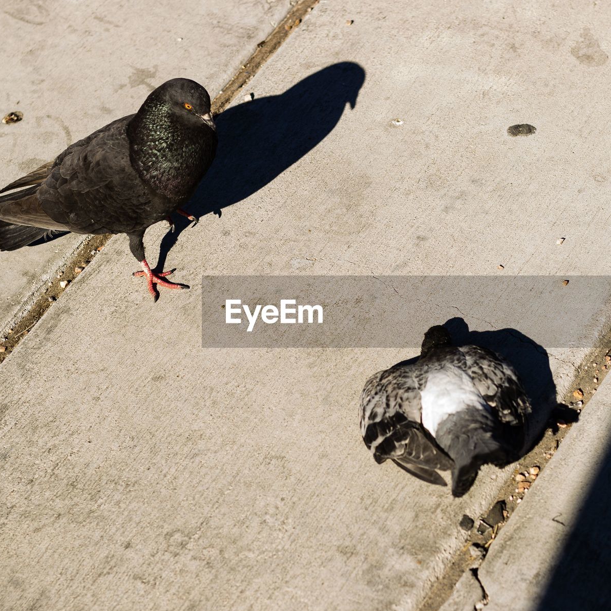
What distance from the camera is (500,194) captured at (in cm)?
434

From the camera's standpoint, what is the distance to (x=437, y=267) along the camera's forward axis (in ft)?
13.3

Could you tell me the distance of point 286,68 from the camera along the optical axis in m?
5.16

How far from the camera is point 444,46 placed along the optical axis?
16.8 ft

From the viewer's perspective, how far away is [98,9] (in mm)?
5723

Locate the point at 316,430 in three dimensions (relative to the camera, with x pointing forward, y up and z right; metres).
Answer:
(3.50, -0.65, 0.06)

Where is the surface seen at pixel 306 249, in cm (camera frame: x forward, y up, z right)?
(421, 35, 1)

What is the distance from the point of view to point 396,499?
128 inches

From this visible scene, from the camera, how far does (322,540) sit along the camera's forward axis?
3149 mm

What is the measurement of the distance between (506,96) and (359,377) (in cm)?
247

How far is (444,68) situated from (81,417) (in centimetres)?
352

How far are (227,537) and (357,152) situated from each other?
2.68 m

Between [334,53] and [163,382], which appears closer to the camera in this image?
[163,382]

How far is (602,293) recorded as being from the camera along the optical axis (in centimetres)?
386

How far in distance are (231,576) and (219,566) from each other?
8 centimetres

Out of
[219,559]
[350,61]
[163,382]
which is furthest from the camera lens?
[350,61]

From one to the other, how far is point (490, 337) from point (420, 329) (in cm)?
39

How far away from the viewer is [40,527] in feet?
10.9

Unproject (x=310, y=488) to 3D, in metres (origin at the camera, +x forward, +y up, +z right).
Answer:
(3.32, -0.91, 0.03)

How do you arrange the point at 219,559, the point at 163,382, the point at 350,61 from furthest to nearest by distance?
the point at 350,61 > the point at 163,382 > the point at 219,559

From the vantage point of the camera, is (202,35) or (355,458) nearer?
(355,458)

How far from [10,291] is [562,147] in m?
3.71
